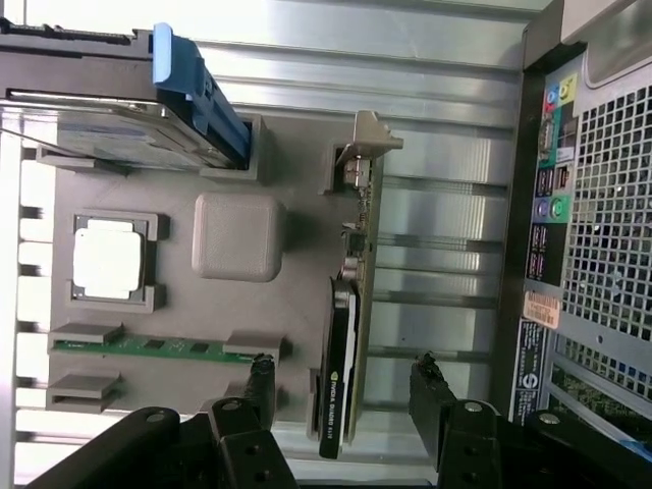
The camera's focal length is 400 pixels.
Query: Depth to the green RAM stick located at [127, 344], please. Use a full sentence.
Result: The green RAM stick located at [127, 344] sits 26 cm from the camera.
